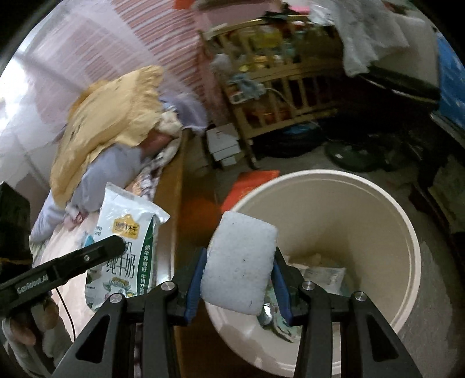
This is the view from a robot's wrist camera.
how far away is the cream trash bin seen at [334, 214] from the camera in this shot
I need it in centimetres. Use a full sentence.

The distance between the lens and the cream trash bin seen at [334, 214] is 27.8 cm.

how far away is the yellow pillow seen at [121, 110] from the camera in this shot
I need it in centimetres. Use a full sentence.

The distance between the lens and the yellow pillow seen at [121, 110] is 37.0 cm.

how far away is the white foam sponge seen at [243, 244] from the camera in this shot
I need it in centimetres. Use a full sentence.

The distance between the lens and the white foam sponge seen at [243, 244] is 10.1 cm.

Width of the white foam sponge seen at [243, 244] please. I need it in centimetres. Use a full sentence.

Width-wise, the white foam sponge seen at [243, 244] comes in at 3.9 cm.

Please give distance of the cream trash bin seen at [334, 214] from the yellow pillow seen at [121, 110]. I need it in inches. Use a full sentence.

The distance separating the cream trash bin seen at [334, 214] and the yellow pillow seen at [121, 110] is roughly 22.2 in.

